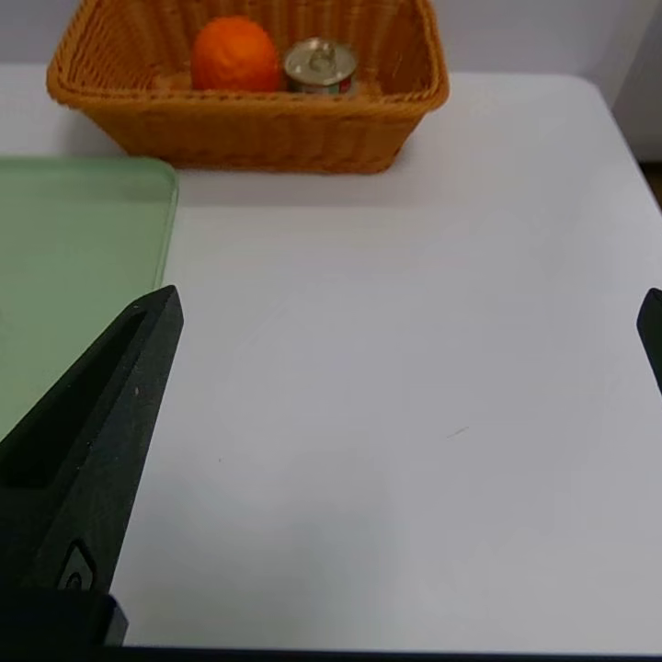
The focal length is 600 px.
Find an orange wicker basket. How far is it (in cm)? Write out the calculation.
Position in the image: (189, 127)
Edge pixels: (48, 86), (448, 86)
Span in the image = 448 - 48 = 400 px
Real span: about 28.6 cm
Depth = focal length * real span / span in the image = 600 * 28.6 / 400 = 42.9 cm
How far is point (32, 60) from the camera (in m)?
0.57
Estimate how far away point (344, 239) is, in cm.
45.9
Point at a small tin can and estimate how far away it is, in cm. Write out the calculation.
Position in the image: (320, 61)
Edge pixels: (283, 65), (356, 65)
Span in the image = 356 - 283 = 73 px
Real span: about 6.2 cm
Depth = focal length * real span / span in the image = 600 * 6.2 / 73 = 51.0 cm
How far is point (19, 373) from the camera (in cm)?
36.6
